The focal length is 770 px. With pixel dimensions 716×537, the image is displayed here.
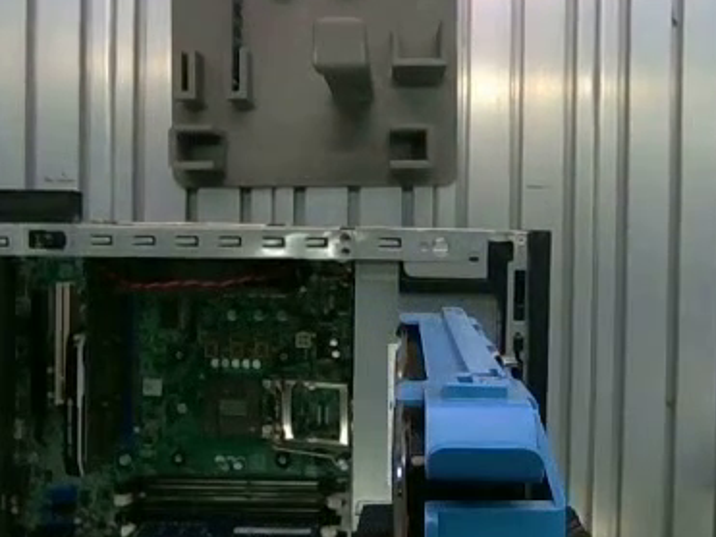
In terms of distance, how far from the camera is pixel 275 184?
0.564 metres

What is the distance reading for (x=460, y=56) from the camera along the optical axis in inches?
22.05

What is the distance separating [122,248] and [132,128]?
202mm

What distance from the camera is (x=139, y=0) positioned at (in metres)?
0.570

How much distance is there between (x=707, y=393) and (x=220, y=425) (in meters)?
0.360

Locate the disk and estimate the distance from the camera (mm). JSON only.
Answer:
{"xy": [477, 507], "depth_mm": 114}

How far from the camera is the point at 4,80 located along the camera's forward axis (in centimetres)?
57.8

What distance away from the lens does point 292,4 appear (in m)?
0.555

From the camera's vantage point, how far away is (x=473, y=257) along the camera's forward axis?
0.394 meters

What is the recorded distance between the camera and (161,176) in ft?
1.884

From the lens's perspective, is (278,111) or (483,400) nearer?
(483,400)

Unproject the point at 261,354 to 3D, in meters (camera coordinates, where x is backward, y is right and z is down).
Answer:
(-0.555, -0.068, 0.061)

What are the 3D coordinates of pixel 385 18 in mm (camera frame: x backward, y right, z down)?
(-552, 20, -182)

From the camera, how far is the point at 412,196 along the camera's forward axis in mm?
565

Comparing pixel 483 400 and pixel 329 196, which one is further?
pixel 329 196

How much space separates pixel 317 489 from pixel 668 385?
0.887ft

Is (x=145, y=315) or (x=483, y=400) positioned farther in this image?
(x=145, y=315)

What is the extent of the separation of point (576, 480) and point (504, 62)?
1.036 feet
